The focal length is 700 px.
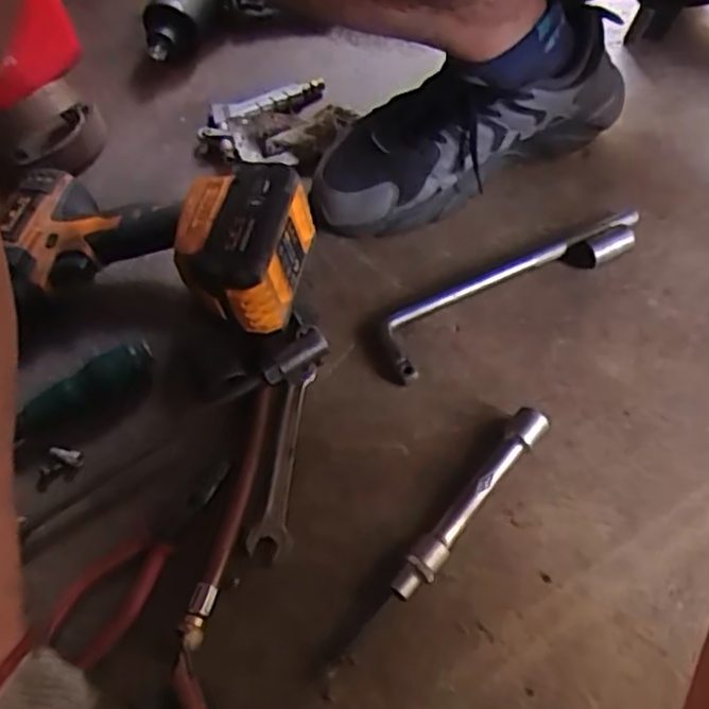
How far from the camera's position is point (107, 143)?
666mm

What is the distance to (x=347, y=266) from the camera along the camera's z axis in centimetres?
56.4

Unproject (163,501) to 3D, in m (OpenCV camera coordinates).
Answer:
(-0.124, 0.096, 0.456)

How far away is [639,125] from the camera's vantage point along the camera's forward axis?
0.646 m

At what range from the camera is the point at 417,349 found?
51.1cm

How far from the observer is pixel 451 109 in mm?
537

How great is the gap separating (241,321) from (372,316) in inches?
3.98

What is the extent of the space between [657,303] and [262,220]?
0.302 meters

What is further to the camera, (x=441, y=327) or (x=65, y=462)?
(x=441, y=327)

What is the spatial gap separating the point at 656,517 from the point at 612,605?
0.213 ft

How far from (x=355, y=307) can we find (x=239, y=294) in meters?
0.108

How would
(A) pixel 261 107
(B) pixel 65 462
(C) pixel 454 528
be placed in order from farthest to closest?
(A) pixel 261 107, (B) pixel 65 462, (C) pixel 454 528

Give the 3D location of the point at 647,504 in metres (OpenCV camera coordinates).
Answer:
(0.185, 0.095, 0.443)

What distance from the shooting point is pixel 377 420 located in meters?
0.484

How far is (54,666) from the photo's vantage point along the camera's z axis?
0.894ft

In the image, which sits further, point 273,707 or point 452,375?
point 452,375

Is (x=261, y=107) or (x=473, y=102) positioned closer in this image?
(x=473, y=102)

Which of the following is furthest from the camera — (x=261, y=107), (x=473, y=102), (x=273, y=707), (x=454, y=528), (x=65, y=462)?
(x=261, y=107)

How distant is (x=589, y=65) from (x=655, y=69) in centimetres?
18.0

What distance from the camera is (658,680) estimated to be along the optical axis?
1.305 feet

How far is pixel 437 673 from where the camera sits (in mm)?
392

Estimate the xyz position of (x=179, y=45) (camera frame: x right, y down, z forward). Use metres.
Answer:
(-0.177, -0.314, 0.712)

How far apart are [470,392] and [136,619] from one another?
259 millimetres
